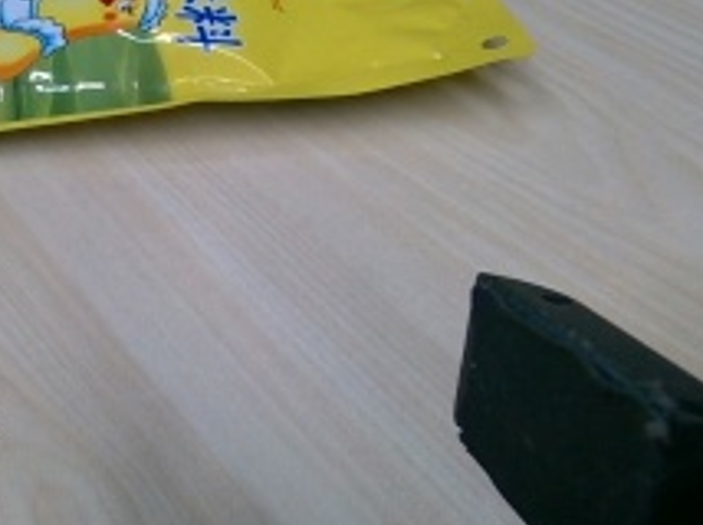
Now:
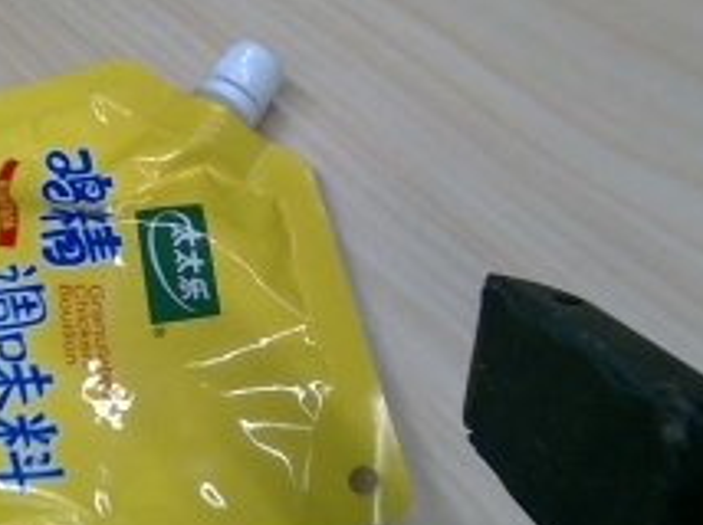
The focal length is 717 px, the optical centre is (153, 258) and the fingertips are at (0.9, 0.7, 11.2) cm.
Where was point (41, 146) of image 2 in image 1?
out of view
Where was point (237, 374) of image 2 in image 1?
[380, 9]
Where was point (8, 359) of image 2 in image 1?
out of view
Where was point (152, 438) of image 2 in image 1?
[311, 36]
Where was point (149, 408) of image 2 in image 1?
[309, 19]
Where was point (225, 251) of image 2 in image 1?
out of view
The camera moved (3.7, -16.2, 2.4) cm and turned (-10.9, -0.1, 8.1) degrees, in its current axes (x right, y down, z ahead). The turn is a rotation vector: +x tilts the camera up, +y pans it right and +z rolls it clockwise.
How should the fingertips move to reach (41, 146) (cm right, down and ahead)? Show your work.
In image 1: out of view, so can't triangulate
Depth ≈ 22.3 cm
Right of the camera = (x - centre x) · depth / focal length = (41 - 153) · 22.3 / 717 = -3.5 cm
Down from the camera = (y - centre y) · depth / focal length = (146 - 258) · 22.3 / 717 = -3.5 cm
Offset = (right, down, depth) - fingertips = (-3.5, -3.5, 22.3) - (0.9, 0.7, 11.2) = (-4.4, -4.2, 11.1) cm
Would closing now pinch that exact spot? no
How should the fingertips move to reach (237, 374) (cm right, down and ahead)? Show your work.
In image 1: (380, 9)
Lens distortion: small
Without the rotation = (380, 9) rotated by (10.9, 0.1, -8.1) degrees = (352, -191)
Shift in y = -191 - 374 = -565 px
Pixels from centre = -191 - 258 = -449 px
Depth = (focal length · move down - pixels from centre · move ahead) / shift = (717 · (-16.2) - (-449) · 2.4) / (-565) = (-11615.4 - (-1077.6)) / (-565) = -10537.8 / (-565) = 18.7 cm
Right of the camera = (x - centre x) · depth / focal length = (237 - 153) · 18.7 / 717 = 2.2 cm
Down from the camera = (y - centre y) · depth / focal length = (374 - 258) · 18.7 / 717 = 3.0 cm
Offset = (right, down, depth) - fingertips = (2.2, 3.0, 18.7) - (0.9, 0.7, 11.2) = (1.3, 2.3, 7.5) cm
Would closing now pinch that exact spot? no
